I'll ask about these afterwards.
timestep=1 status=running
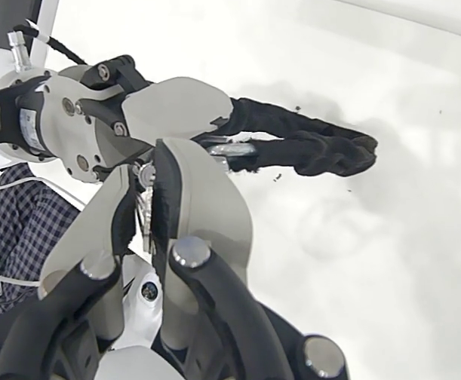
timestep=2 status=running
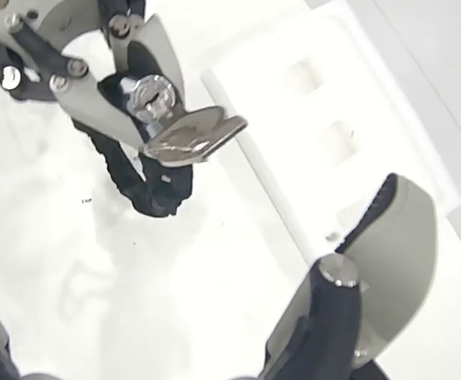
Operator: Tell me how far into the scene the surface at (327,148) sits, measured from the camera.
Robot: approximately 47.2 centimetres
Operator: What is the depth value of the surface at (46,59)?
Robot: approximately 14.8 centimetres
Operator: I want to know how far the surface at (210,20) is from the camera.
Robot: approximately 46.2 centimetres
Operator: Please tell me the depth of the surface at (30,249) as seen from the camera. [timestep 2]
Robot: approximately 39.6 centimetres
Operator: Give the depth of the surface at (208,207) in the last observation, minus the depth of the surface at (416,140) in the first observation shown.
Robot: 7.2 centimetres
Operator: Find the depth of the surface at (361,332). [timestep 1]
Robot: approximately 43.2 centimetres
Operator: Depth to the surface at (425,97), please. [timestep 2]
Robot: approximately 130.1 centimetres
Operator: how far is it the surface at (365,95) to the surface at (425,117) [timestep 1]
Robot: approximately 6.0 centimetres
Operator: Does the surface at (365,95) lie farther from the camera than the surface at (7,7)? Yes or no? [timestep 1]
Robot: no
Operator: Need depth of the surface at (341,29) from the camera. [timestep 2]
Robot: approximately 47.2 centimetres
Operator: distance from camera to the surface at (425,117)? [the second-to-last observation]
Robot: approximately 38.0 centimetres
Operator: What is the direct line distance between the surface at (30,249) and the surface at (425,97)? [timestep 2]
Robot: approximately 132.2 centimetres
